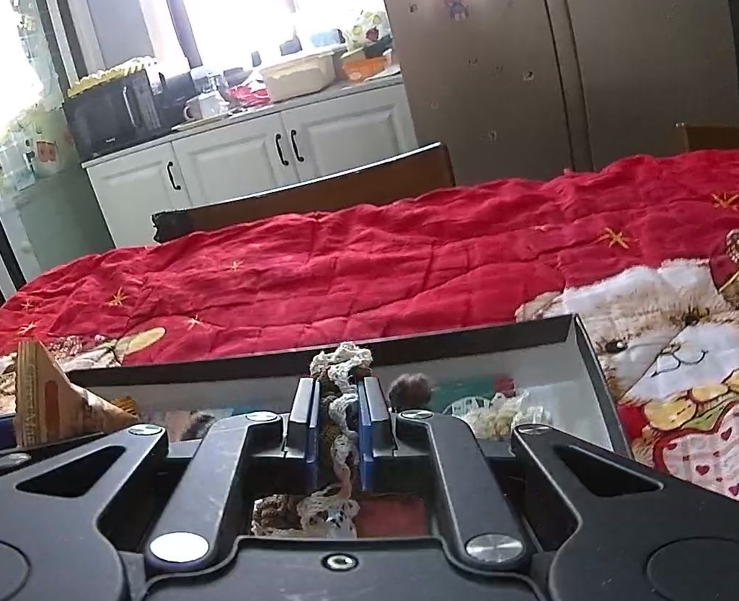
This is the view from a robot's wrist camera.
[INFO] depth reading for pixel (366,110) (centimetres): 166.5
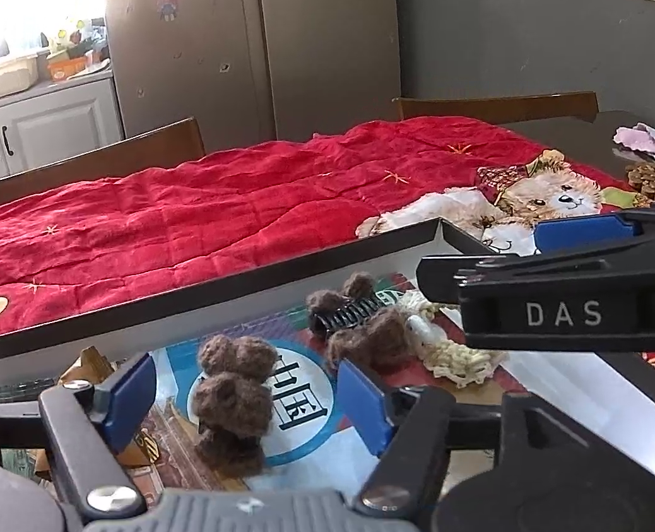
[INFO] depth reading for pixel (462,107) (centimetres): 76.1
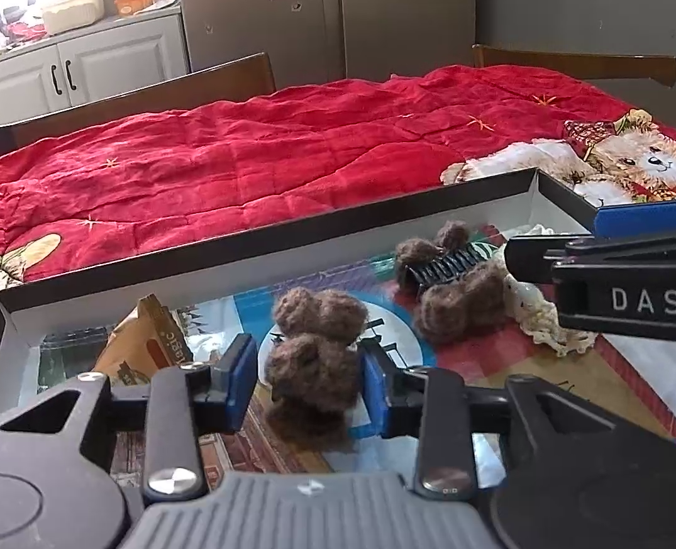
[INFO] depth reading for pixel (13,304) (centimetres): 19.7
